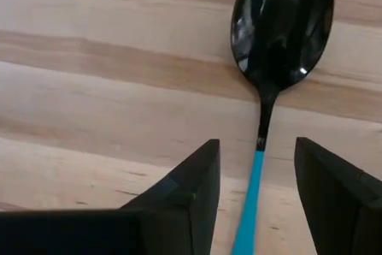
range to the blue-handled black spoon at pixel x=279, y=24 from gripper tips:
2.0 inches.
